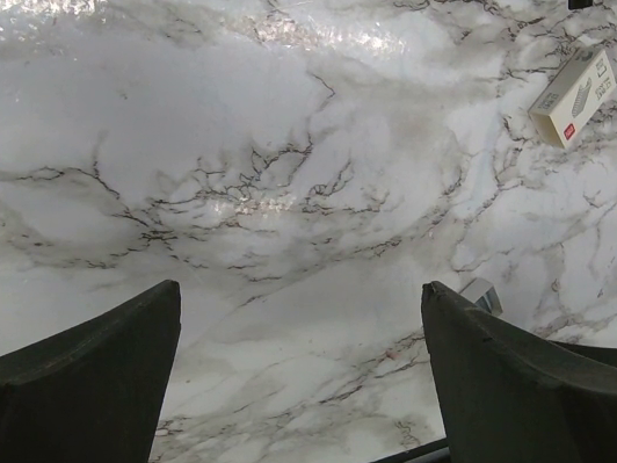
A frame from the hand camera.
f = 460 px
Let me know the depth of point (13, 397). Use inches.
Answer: Somewhere near 2.7 inches.
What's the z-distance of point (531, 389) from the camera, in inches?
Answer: Around 2.8 inches.
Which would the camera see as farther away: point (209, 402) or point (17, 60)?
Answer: Point (209, 402) is deeper.
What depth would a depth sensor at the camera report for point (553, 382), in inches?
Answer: It's 2.6 inches away.
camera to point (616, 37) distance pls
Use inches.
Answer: The camera is 11.3 inches from point (616, 37).
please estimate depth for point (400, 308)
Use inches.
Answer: Depth: 11.2 inches.
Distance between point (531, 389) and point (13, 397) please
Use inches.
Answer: About 3.2 inches apart.
